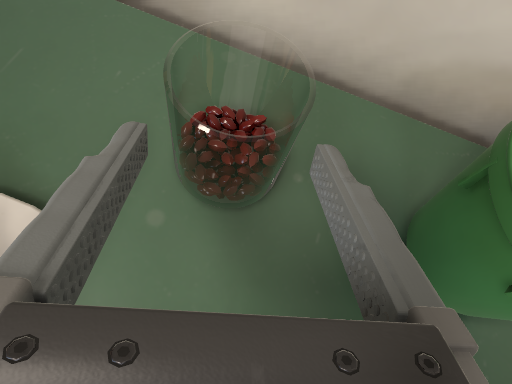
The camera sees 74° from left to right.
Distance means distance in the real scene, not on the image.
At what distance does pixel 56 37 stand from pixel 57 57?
0.063 ft

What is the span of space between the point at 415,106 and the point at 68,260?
0.277m

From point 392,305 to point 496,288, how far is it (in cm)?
10.8

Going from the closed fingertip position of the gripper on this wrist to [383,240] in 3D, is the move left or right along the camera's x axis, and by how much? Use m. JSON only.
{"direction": "right", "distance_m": 0.051}

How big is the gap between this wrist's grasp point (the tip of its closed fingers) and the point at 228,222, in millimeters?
63

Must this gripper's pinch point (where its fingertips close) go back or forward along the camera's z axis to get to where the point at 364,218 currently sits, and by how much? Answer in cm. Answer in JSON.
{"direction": "back", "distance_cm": 5.2}

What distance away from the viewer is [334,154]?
0.514 feet

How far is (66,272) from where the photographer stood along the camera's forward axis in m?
0.083

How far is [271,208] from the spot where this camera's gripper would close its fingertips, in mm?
68

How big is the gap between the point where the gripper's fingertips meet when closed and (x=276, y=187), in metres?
0.070

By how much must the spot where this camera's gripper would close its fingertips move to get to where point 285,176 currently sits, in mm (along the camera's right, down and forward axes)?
(32, 10, 67)

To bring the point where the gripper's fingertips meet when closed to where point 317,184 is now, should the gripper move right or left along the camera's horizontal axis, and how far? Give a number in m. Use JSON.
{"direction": "right", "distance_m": 0.040}

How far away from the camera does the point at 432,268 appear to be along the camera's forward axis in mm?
198

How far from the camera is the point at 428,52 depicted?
0.234m

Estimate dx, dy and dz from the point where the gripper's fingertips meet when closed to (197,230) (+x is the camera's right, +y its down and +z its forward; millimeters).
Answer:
(-25, 45, 42)

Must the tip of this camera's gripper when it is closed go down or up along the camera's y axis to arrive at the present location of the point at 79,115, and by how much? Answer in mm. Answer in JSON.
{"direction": "up", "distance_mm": 30}

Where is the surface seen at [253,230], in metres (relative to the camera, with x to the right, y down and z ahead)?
(-0.002, 0.024, 0.215)

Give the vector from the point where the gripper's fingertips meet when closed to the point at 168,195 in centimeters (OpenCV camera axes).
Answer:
(-4.4, 2.3, 4.8)

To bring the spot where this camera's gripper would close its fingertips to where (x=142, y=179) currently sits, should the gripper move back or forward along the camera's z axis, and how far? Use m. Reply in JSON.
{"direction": "forward", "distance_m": 0.050}

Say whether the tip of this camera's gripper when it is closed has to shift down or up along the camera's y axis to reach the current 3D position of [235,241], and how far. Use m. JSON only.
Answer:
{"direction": "down", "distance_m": 0.052}
